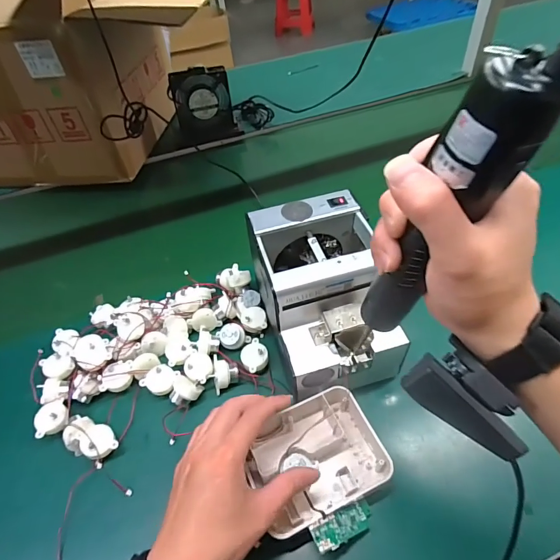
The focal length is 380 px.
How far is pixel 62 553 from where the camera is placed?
0.350 meters

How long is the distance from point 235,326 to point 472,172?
0.346 metres

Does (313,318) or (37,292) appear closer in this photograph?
(313,318)

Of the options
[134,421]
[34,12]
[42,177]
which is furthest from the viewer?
[42,177]

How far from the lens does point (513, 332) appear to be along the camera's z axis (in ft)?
0.686

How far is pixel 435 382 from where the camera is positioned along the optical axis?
226 mm

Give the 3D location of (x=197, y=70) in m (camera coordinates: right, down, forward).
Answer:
(-0.166, -0.421, 0.758)

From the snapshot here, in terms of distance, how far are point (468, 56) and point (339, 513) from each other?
3.521 feet

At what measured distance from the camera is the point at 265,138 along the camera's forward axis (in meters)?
0.857

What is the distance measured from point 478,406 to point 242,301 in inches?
12.99

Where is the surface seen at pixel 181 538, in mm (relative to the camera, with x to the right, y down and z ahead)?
(-70, 185, 270)

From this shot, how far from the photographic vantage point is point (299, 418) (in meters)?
0.414

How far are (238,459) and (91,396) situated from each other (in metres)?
0.232

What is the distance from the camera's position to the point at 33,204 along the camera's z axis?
80.1cm

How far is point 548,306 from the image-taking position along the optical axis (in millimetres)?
212

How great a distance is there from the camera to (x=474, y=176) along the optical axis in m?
0.173

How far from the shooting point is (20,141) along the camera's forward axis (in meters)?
0.689

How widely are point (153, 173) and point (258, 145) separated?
245 millimetres

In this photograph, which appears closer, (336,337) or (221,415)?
(221,415)

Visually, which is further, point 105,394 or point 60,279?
point 60,279

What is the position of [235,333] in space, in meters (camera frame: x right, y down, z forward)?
(-0.055, 0.066, 0.463)

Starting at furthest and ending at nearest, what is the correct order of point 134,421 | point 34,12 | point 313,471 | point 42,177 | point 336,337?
point 42,177
point 34,12
point 134,421
point 336,337
point 313,471

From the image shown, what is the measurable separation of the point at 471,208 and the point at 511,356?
91 millimetres
